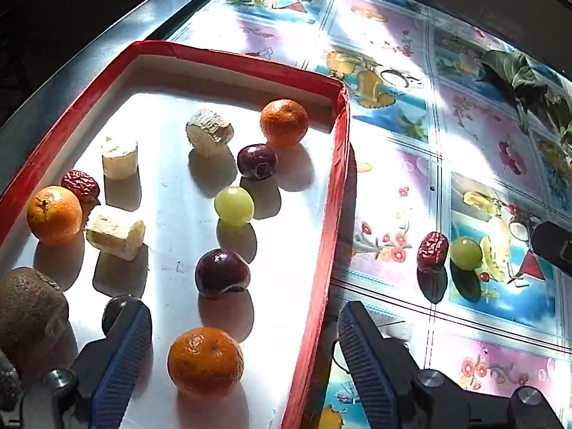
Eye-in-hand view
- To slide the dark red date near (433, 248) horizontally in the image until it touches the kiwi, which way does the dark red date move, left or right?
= left
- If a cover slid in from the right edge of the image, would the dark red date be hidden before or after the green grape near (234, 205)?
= before
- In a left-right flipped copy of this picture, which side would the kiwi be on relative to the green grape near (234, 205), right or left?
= right
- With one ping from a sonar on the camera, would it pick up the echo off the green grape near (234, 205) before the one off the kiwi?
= no
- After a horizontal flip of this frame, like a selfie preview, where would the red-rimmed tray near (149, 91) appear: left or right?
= right
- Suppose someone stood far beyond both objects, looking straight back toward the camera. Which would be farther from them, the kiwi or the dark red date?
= the kiwi
